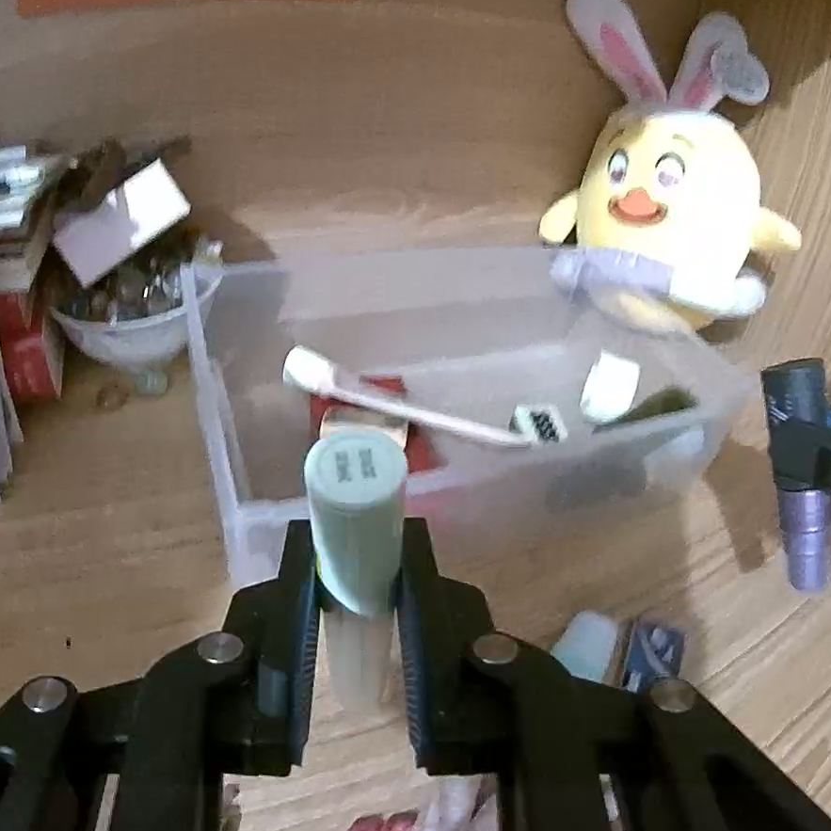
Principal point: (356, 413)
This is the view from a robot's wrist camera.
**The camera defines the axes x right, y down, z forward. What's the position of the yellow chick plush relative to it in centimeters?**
(21.6, -14.4, 34.1)

